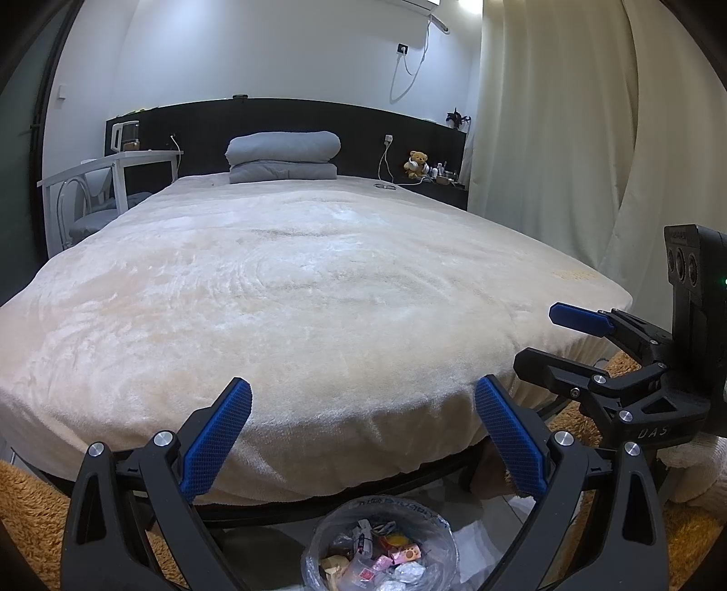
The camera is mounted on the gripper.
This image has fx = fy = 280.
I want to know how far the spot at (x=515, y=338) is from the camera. 32 centimetres
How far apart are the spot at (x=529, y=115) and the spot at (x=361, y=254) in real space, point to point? 181 centimetres
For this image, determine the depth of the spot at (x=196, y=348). 23 centimetres
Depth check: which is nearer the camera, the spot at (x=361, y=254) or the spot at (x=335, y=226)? the spot at (x=361, y=254)
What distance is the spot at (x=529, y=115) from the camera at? 129 centimetres
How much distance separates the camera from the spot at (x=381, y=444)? 25 centimetres
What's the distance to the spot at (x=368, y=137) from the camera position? 193 centimetres
